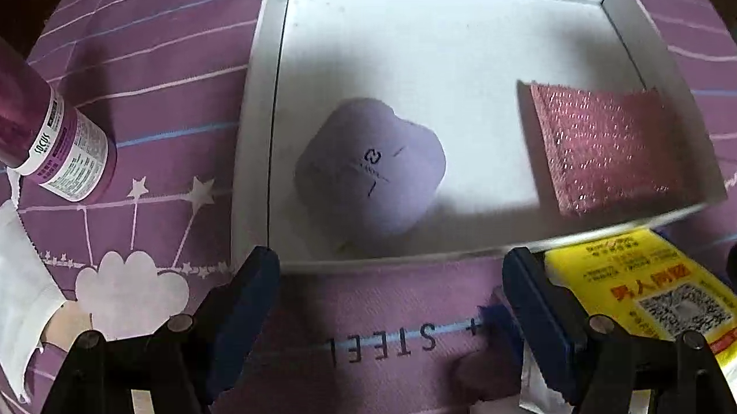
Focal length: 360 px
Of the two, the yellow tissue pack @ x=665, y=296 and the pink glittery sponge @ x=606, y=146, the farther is the pink glittery sponge.
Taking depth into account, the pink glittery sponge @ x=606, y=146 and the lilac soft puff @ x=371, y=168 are 5.0 inches apart.
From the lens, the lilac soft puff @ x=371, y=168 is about 6.4 inches away.
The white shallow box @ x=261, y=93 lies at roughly 7.0 inches from the camera.
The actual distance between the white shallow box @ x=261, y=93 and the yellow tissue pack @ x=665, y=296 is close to 8.4 inches.
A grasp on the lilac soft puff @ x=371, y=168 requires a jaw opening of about 2.6 inches.
